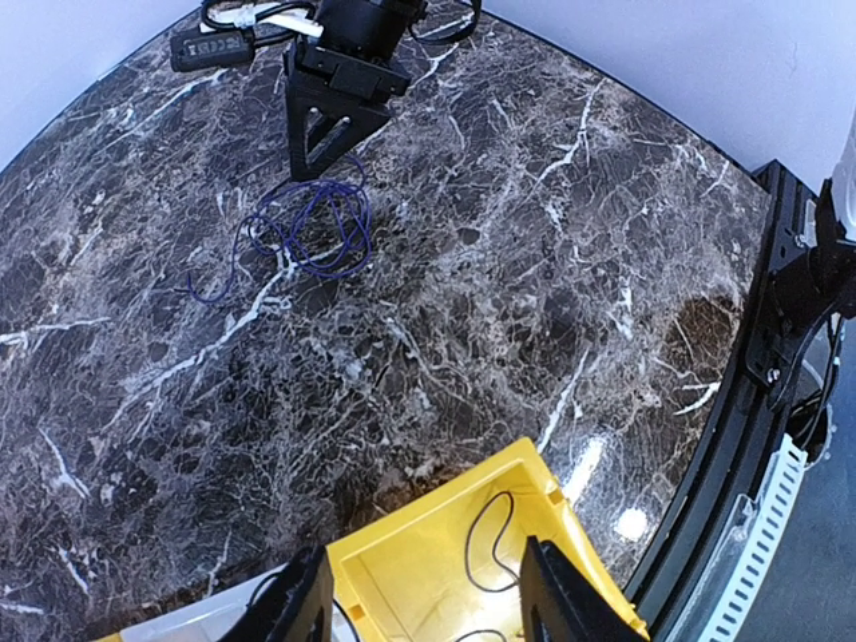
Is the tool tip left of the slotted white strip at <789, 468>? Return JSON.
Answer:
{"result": true}
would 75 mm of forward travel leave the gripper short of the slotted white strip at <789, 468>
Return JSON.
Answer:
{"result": true}
